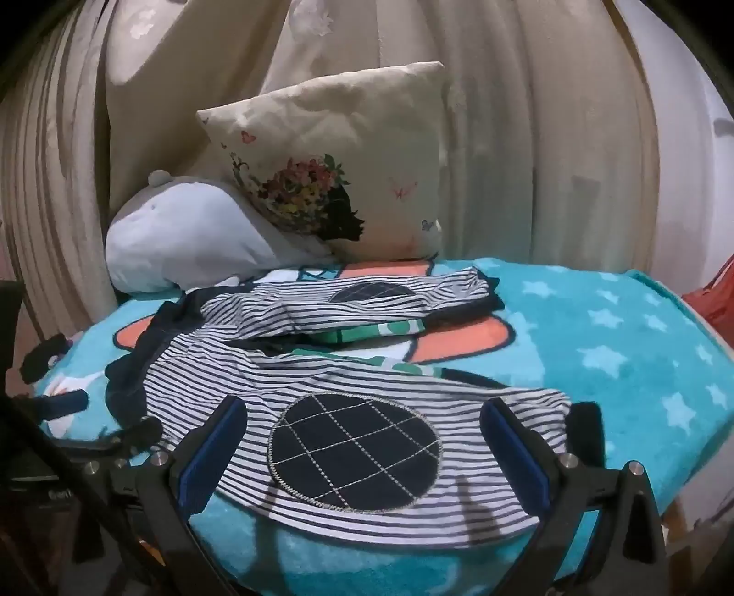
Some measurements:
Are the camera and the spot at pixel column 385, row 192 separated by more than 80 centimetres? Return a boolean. false
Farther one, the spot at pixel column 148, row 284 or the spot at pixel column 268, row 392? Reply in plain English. The spot at pixel column 148, row 284 is the more distant one.
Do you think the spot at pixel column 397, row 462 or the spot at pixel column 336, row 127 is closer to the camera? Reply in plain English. The spot at pixel column 397, row 462.
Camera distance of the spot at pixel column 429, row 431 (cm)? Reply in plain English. Roughly 17.4 centimetres.
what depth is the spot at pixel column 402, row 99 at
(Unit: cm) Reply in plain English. It's roughly 27.0 centimetres from the lens.
